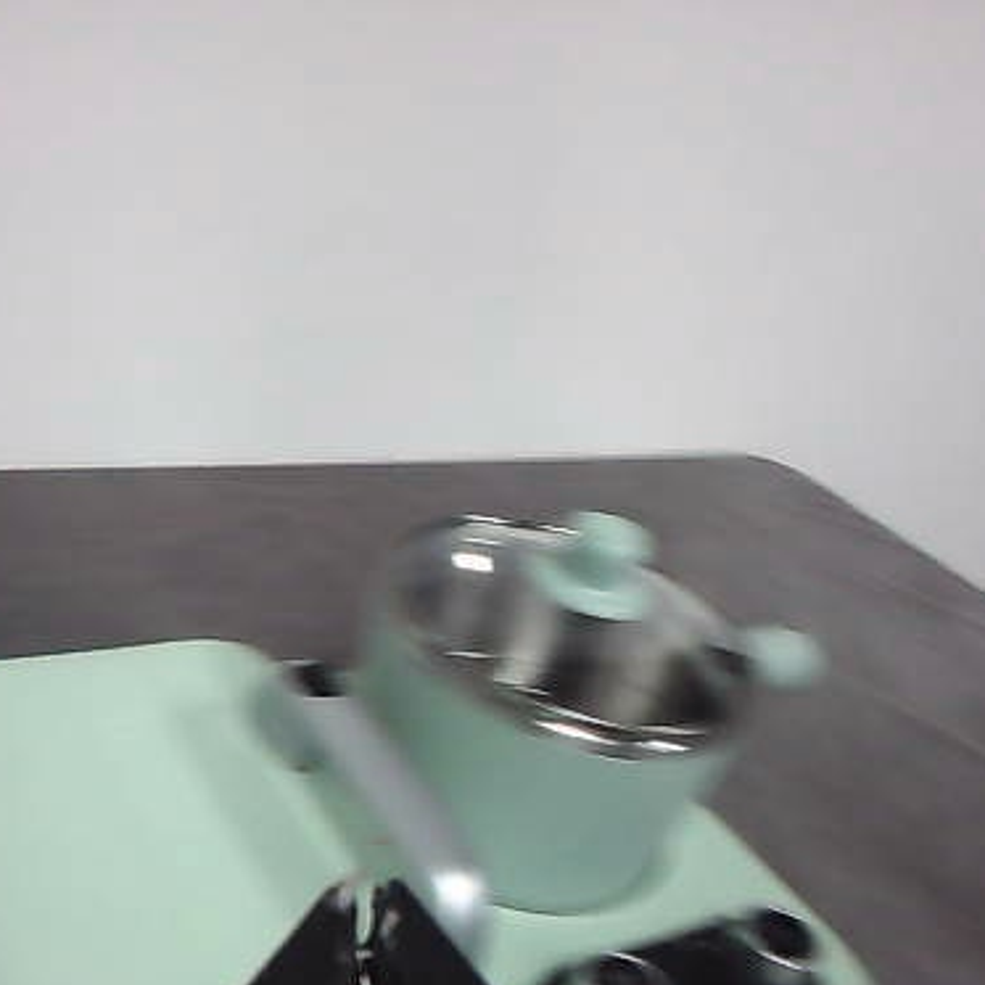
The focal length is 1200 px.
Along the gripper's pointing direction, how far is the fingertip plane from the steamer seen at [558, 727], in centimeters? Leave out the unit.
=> 27.9
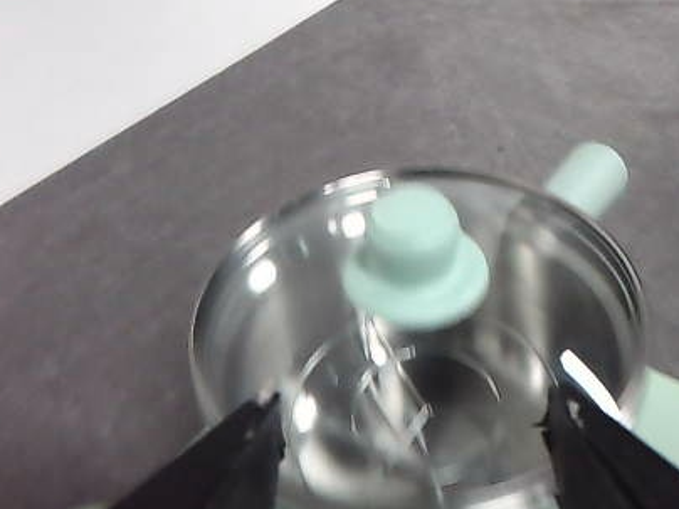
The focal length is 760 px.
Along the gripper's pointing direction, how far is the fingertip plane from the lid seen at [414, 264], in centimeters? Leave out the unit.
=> 11.7
